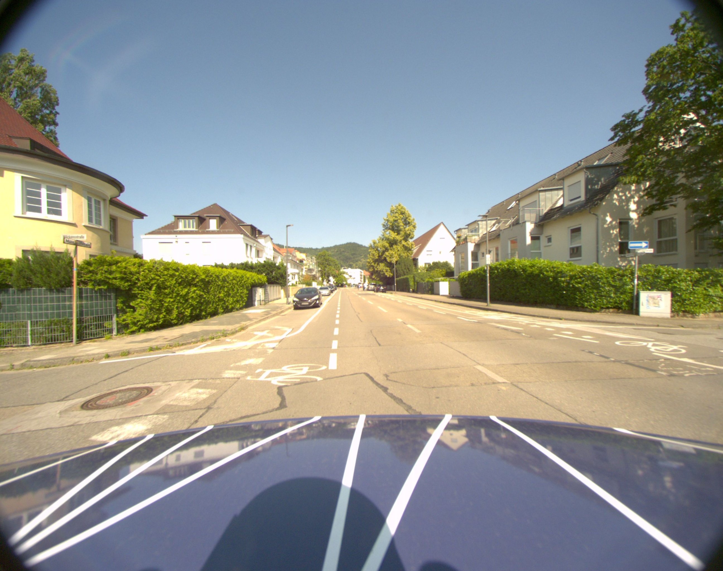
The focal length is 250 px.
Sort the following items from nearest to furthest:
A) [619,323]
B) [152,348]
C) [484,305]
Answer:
[152,348] → [619,323] → [484,305]

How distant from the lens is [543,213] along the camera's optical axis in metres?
20.6

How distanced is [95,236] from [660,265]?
32037 mm

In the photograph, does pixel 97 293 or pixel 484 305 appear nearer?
pixel 97 293

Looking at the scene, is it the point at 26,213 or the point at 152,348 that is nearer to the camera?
the point at 152,348

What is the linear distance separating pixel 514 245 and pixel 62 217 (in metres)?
28.8

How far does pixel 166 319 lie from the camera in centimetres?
900

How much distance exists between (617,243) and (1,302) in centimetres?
2685

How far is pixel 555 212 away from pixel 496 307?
10056mm

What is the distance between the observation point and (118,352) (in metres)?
6.43

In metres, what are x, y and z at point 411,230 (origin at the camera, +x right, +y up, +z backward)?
(10.33, 12.30, -54.25)

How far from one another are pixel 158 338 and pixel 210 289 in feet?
13.9

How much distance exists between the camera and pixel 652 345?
671cm

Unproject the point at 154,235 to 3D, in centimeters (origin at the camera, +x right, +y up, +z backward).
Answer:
(-2596, 662, -3161)

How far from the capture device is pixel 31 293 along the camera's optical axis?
6456 millimetres

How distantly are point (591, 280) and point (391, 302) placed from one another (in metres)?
13.5

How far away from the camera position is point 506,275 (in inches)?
666

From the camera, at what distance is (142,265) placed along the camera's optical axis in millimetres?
8443

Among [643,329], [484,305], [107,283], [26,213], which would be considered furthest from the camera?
[484,305]

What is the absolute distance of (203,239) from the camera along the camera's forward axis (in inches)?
1265

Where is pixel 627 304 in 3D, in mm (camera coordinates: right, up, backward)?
(11224, -676, -10779)

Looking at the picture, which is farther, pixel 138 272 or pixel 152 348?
pixel 138 272

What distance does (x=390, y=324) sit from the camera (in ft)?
34.5
